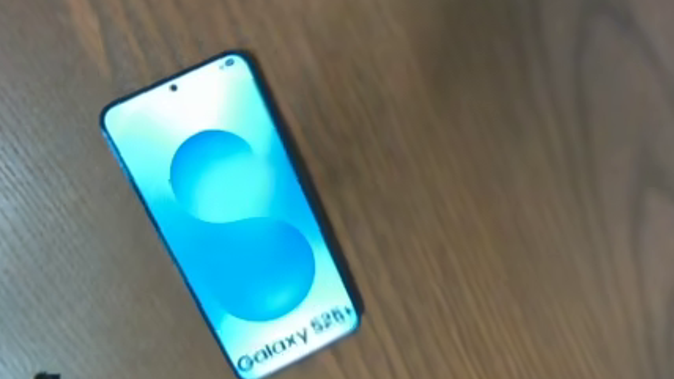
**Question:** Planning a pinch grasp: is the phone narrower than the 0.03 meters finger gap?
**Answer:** no

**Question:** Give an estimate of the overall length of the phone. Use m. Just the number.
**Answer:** 0.159

